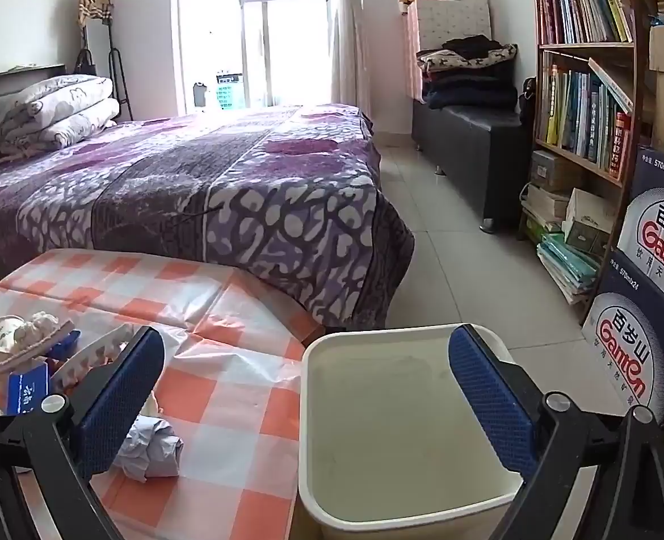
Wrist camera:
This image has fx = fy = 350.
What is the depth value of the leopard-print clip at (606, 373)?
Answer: not in frame
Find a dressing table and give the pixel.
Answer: not found
